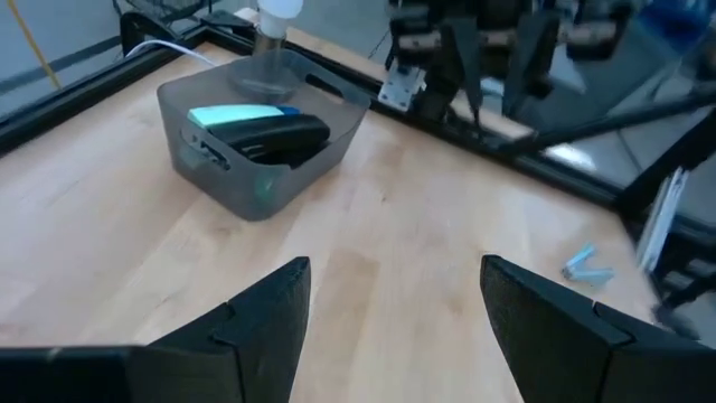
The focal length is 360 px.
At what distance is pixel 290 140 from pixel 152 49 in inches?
9.81

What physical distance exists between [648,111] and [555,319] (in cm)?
56.2

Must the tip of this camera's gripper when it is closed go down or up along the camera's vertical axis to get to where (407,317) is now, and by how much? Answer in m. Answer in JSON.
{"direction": "down", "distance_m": 0.083}

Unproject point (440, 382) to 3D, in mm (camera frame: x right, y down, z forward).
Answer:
(66, 147, 299)

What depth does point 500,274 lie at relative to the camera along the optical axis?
9.3 centimetres

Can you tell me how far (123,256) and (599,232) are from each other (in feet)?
1.963

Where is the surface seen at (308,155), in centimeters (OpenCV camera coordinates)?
(-6.1, -5.8, 41.8)

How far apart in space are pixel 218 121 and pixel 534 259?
1.285 feet

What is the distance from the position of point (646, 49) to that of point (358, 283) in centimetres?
122.0

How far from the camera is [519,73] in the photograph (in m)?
0.269

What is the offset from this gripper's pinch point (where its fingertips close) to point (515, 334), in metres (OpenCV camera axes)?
(0.027, 0.012, -0.023)

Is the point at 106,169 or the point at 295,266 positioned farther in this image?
the point at 106,169

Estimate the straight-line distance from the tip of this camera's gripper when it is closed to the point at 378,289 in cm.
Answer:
24.1

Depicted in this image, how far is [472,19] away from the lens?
0.927 feet

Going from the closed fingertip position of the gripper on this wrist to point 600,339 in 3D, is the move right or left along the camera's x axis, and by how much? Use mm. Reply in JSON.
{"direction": "right", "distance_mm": 30}

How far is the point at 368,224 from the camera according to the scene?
396 mm

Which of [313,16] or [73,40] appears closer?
[73,40]

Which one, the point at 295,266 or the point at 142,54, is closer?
the point at 295,266

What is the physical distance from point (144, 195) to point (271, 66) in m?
0.225

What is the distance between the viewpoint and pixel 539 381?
0.255 ft

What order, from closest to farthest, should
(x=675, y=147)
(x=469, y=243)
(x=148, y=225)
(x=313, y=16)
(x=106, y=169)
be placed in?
(x=148, y=225) < (x=106, y=169) < (x=469, y=243) < (x=675, y=147) < (x=313, y=16)

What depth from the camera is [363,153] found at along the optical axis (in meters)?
0.481

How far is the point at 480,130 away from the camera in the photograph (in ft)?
1.912

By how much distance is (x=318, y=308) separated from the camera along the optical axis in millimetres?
310

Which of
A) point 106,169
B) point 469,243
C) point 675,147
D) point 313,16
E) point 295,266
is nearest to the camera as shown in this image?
point 295,266

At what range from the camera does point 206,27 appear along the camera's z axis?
1.776 feet

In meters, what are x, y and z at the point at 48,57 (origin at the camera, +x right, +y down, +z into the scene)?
(-1.463, -0.692, 1.680)
